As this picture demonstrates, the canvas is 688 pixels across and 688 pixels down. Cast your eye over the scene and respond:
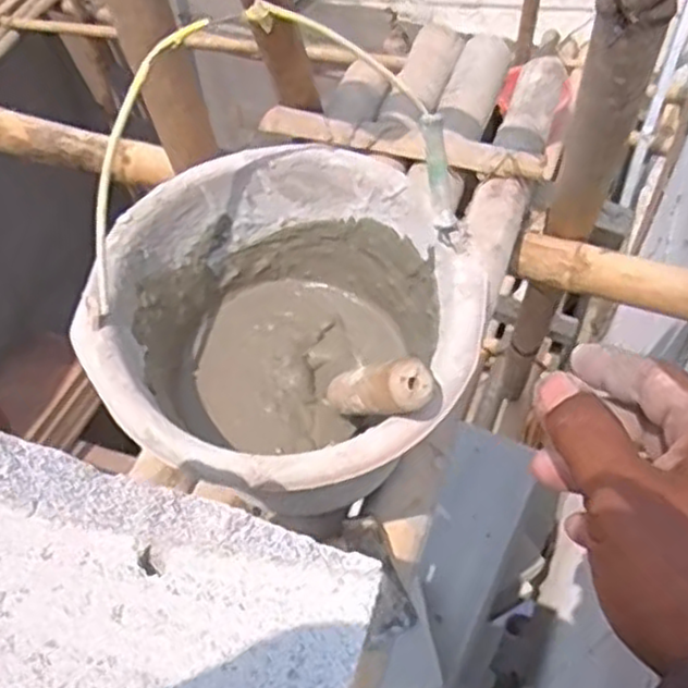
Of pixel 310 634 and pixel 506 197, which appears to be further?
pixel 506 197

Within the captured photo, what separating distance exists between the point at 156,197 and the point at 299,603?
47.7 centimetres

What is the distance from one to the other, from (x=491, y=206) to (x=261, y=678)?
0.73m

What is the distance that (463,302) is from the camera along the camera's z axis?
53.6 centimetres

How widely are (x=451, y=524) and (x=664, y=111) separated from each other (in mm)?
1545

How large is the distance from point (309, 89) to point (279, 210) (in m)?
0.31

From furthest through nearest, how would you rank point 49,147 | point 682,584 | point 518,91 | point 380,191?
point 49,147 → point 518,91 → point 380,191 → point 682,584

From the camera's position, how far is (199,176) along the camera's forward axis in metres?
0.63

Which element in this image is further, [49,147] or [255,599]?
[49,147]

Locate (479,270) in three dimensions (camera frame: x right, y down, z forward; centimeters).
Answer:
(9.6, -5.2, 55.6)

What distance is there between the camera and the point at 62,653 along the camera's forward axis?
176mm

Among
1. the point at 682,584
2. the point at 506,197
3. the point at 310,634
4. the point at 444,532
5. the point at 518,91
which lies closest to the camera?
the point at 310,634

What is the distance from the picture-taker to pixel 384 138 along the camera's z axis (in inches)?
35.15

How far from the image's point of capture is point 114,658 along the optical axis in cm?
17.7

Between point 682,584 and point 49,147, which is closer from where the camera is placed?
point 682,584

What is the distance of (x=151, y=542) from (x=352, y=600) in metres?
0.05

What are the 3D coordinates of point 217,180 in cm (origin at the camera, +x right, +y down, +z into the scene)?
(-10.2, -13.2, 63.7)

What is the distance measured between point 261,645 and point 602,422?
13.9 centimetres

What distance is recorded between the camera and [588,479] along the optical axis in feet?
0.83

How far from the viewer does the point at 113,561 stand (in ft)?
0.63

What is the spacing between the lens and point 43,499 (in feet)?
0.65

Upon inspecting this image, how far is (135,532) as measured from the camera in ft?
0.65

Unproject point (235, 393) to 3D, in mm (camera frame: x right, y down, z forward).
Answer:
(-89, 41, 651)
